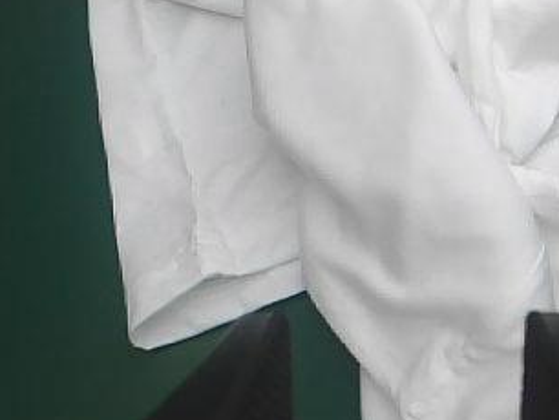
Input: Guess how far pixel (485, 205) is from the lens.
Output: 0.34m.
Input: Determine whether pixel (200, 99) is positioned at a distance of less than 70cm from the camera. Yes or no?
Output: Yes.
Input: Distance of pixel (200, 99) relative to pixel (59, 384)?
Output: 0.14m.
